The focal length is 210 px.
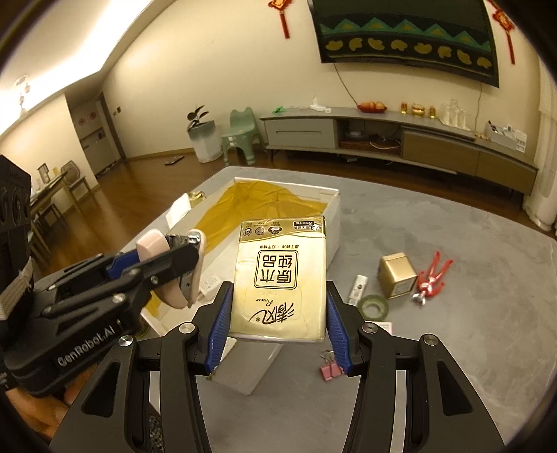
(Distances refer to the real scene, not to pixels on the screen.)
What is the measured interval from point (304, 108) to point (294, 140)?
0.36 meters

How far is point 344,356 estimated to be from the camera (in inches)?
2.68

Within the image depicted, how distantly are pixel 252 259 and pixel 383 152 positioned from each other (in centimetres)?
155.4

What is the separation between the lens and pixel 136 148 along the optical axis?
3682 millimetres

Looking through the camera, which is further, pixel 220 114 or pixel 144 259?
pixel 220 114

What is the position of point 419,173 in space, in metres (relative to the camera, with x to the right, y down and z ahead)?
(1.106, -0.439, 1.344)

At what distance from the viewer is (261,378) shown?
0.24 metres

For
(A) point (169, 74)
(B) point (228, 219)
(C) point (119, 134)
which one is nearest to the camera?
(B) point (228, 219)

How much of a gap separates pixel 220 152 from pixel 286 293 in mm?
2553

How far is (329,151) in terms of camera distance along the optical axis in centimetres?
152.8

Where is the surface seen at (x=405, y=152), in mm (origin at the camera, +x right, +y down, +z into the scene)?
(870, -524, 1188)

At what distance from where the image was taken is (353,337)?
0.07 m

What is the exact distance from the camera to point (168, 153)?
125.85 inches

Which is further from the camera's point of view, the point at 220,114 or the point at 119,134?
the point at 119,134

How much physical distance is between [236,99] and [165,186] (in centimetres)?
120.8

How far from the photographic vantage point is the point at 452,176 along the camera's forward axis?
1238mm

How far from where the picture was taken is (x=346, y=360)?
0.216 feet

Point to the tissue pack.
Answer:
(281,278)
